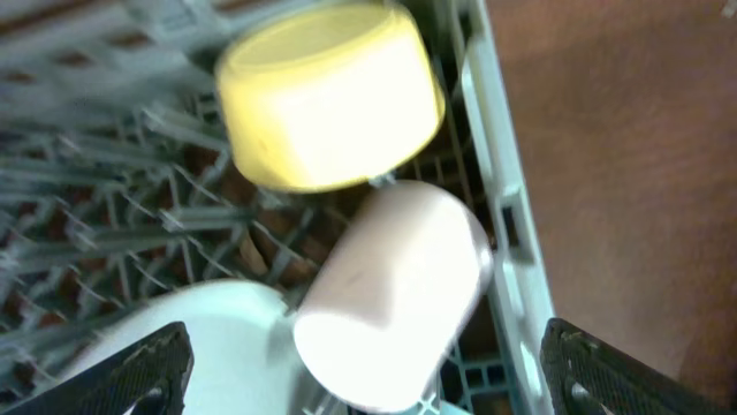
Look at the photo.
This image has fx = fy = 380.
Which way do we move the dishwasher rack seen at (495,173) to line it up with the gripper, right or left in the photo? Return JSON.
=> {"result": "left"}
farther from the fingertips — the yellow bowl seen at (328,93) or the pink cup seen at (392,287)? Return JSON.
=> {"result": "yellow bowl"}
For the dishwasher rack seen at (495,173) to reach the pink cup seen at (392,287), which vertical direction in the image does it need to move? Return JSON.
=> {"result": "down"}
